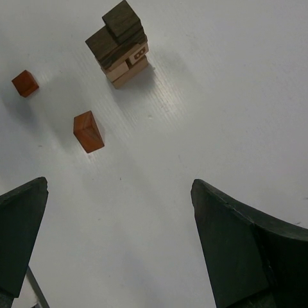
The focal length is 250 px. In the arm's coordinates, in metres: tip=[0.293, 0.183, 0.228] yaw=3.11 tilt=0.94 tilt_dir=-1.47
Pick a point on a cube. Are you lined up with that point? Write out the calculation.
Cube: pixel (25, 83)
Going straight down, the gripper lands at: (151, 174)
Offset right in the image ≈ -0.192 m
Offset up in the image ≈ 0.138 m
Image right, in the arm's axes = (cos(yaw), sin(yaw)) = (cos(3.11), sin(3.11)) = (-1.000, 0.032)
Image up, in the arm's axes = (-sin(yaw), cos(yaw)) = (-0.032, -1.000)
Move = offset right * image right + offset up * image up = -0.192 * (-1.000, 0.032) + 0.138 * (-0.032, -1.000) = (0.188, -0.144) m
Target = tip + move = (0.293, 0.183) + (0.188, -0.144) = (0.481, 0.039) m
Length of the move = sqrt(0.188^2 + (-0.144)^2) = 0.237 m
Lined up (within 0.02 m)? 0.237 >= 0.02, so no
